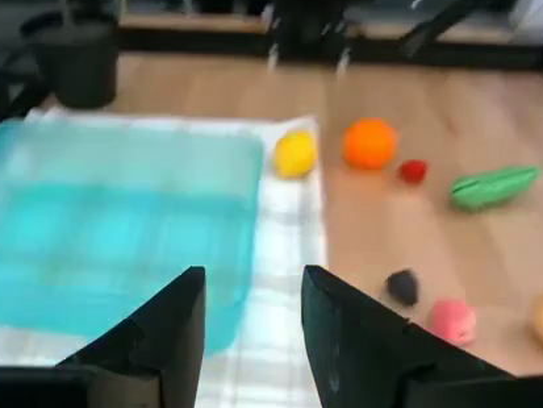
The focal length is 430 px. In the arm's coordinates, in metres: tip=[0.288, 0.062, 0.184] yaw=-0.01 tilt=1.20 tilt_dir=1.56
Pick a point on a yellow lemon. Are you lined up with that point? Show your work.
Yellow lemon: at (296, 152)
Going straight down, the gripper lands: below the picture
Gap right in the picture ~ 0.067 m
Gap up in the picture ~ 0.290 m
Picture right, in the arm's axes = (cos(yaw), sin(yaw)) = (cos(-0.01), sin(-0.01)) = (1.000, -0.010)
Picture up, in the arm's axes = (-sin(yaw), cos(yaw)) = (0.010, 1.000)
Move = gap right * picture right + gap up * picture up = 0.067 * (1.000, -0.010) + 0.290 * (0.010, 1.000) = (0.070, 0.289) m
New position = tip + move = (0.288, 0.062) + (0.070, 0.289) = (0.358, 0.351) m
Length of the move = sqrt(0.070**2 + 0.289**2) = 0.297 m
Lined up (within 0.02 m)? 0.297 >= 0.02, so no
